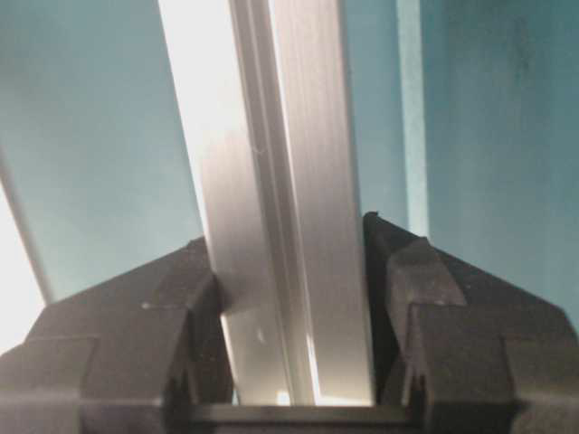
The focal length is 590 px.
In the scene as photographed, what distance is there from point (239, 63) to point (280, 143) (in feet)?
0.051

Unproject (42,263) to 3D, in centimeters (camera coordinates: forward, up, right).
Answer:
(44.3, -2.9, -18.3)

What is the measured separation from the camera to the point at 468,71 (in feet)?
1.111

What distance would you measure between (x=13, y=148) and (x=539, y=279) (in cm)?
36.7

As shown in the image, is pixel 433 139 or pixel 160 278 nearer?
pixel 160 278

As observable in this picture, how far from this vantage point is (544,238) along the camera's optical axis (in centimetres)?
37.8

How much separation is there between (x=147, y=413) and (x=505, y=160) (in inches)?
13.00

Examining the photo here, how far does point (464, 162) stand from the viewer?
363 millimetres

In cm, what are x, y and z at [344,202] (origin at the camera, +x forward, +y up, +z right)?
(10.7, 0.4, 1.1)

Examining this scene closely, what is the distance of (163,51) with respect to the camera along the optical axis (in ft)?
1.176

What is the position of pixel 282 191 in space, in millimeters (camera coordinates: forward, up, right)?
(108, 6, -1)

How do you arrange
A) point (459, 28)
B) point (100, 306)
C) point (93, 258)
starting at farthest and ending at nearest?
point (93, 258), point (459, 28), point (100, 306)

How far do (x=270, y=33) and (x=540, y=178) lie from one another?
0.307 metres

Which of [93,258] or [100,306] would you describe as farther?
[93,258]

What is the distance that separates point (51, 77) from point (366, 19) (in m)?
0.201

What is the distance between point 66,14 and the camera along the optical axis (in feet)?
1.163

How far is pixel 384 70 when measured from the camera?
1.132ft

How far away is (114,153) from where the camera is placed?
0.395 m

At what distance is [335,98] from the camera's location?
0.330 feet

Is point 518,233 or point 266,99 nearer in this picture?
point 266,99

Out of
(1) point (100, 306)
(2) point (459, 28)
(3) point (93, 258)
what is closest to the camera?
(1) point (100, 306)

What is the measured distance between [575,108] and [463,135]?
63mm

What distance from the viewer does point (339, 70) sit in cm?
9.9
